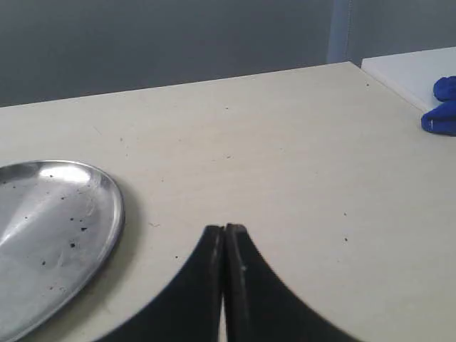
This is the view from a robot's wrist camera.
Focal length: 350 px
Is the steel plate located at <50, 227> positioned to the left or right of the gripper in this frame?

Left.

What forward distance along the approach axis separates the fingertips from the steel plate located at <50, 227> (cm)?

About 22.3 centimetres.

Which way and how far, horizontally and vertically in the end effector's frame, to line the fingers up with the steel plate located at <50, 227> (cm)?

Left 18.2 centimetres, down 12.8 centimetres.

